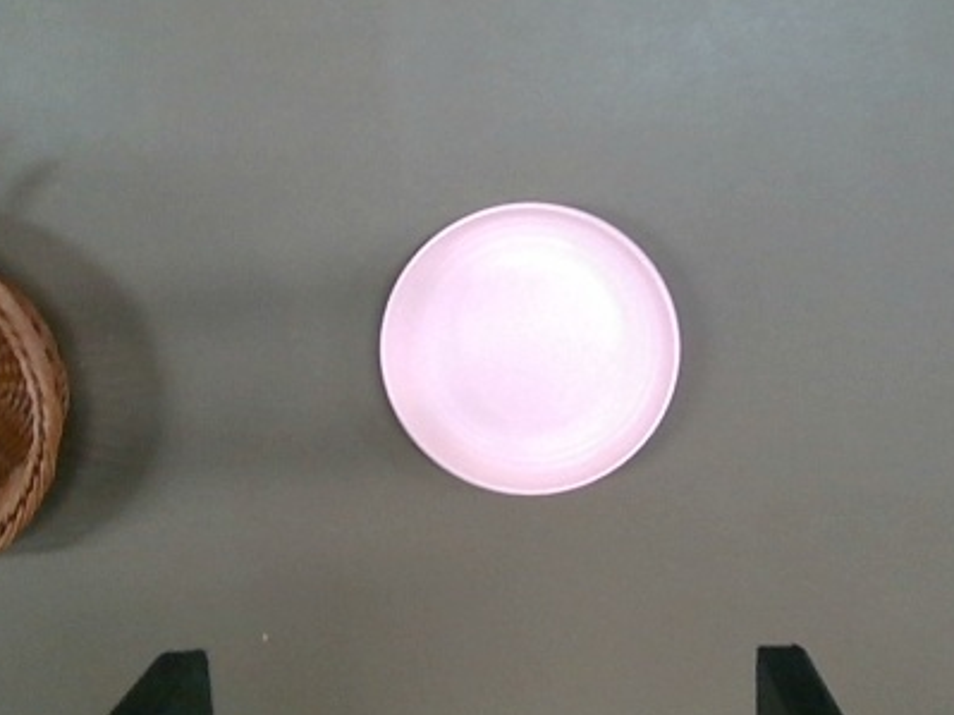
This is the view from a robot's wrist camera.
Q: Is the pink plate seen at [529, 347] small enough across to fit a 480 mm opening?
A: yes
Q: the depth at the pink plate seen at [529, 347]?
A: roughly 632 mm
